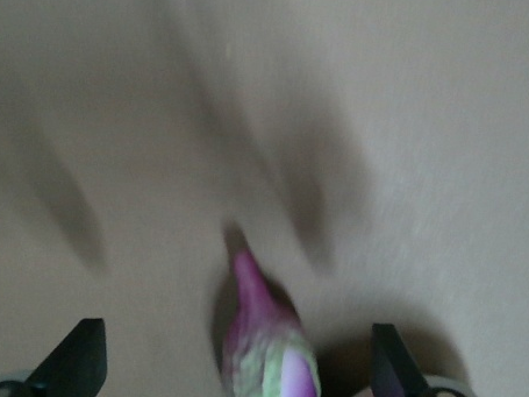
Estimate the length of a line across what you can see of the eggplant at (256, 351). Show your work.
Physical size ≈ 3.5 cm
Endpoints: (222, 353), (312, 348)
Apparent size = √((312 − 222)² + (353 − 348)²) = 90 px
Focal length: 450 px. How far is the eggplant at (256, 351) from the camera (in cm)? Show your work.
Depth = focal length × physical size / apparent size = 450 × 3.5 / 90 = 17.5 cm
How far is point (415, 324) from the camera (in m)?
0.191
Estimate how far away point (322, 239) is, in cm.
17.9
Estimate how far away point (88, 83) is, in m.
0.162
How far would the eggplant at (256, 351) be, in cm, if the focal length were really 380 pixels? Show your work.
Depth = focal length × physical size / apparent size = 380 × 3.5 / 90 = 14.8 cm
